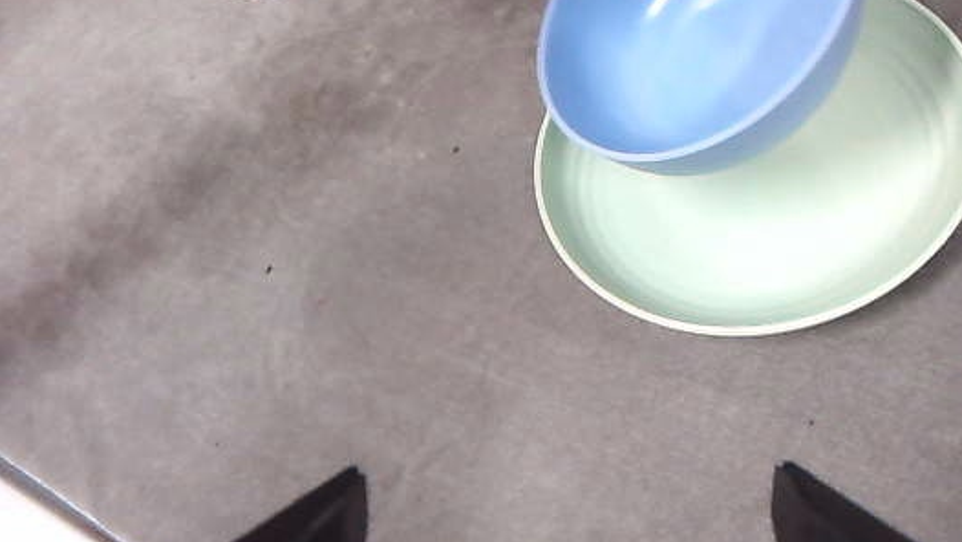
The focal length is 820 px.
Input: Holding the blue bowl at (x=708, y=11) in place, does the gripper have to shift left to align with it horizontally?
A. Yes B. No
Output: B
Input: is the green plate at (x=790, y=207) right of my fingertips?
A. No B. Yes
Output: B
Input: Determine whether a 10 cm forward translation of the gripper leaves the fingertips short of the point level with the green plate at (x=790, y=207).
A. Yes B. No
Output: A
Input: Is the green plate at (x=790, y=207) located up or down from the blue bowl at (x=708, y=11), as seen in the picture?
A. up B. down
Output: B
